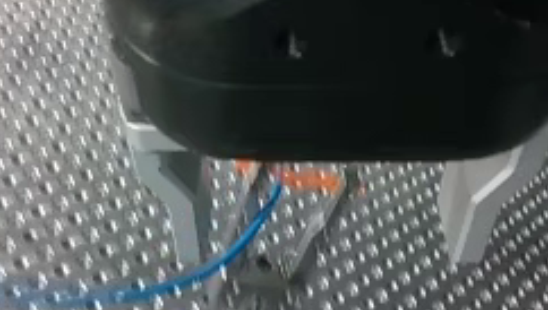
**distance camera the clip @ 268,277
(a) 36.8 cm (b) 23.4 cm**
b

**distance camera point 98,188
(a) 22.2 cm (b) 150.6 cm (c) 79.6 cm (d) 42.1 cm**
d

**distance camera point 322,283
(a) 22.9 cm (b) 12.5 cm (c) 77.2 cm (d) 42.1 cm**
d

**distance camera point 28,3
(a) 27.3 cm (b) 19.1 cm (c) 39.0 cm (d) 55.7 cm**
d

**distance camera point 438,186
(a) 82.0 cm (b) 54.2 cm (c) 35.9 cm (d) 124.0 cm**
b

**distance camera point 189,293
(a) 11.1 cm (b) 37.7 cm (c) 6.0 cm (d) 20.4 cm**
b

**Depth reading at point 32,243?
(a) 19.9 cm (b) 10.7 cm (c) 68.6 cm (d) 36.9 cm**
d

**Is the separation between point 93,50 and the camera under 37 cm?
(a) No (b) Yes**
a

